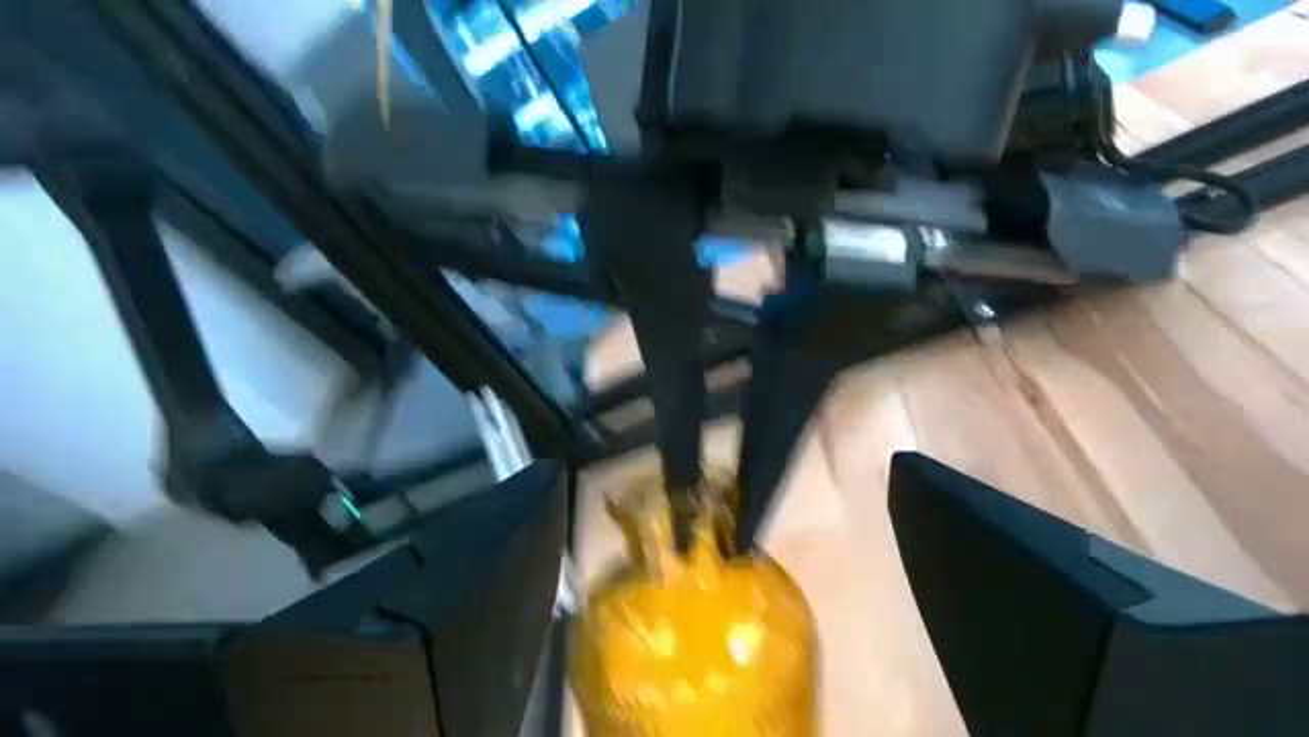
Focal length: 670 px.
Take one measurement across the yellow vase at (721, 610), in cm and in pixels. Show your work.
Real span ≈ 5.6 cm
Opposite edges: (583, 610), (808, 610)
Span in pixels = 808 - 583 = 225 px
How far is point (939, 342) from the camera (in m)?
0.438
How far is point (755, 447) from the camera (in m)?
0.161
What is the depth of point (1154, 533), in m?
0.304
